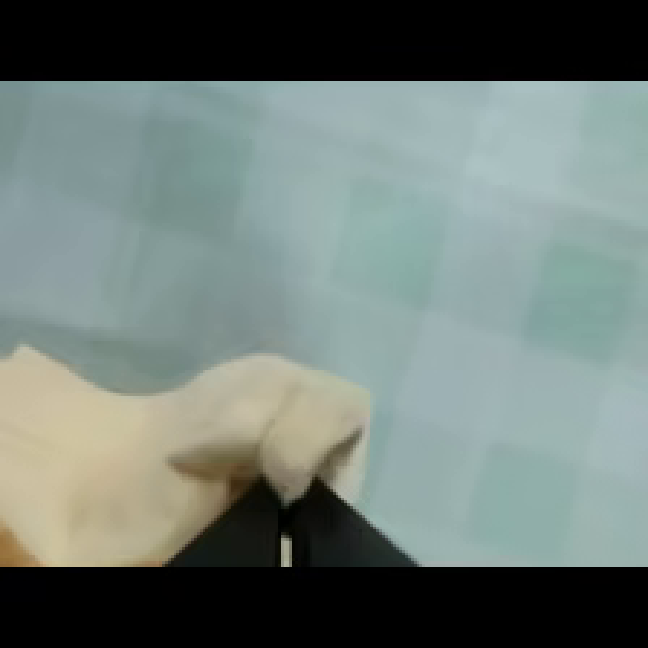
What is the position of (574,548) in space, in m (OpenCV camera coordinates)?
(0.117, 0.075, 0.266)

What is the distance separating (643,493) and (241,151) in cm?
20.9

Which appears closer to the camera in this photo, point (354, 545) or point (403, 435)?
point (354, 545)

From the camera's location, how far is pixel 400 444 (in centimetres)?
25.8

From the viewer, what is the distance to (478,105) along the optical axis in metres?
0.258

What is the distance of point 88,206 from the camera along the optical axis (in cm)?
24.5

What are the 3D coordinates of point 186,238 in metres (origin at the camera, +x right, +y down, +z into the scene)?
(-0.036, -0.046, 0.249)

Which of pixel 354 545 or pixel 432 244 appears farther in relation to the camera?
pixel 432 244

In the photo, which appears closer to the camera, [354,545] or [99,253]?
[354,545]

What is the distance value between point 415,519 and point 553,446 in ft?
0.206

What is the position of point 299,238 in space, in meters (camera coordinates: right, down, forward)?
(0.007, -0.046, 0.253)

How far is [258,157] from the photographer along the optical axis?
250mm

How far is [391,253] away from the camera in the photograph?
257mm

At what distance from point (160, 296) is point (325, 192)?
0.074m

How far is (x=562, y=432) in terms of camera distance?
10.41 inches

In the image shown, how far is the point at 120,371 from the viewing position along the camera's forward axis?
24.8cm

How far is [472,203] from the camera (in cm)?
25.9

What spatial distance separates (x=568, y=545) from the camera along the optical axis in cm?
26.5

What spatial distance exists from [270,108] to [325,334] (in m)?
0.088

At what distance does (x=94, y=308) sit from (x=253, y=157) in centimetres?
8.2
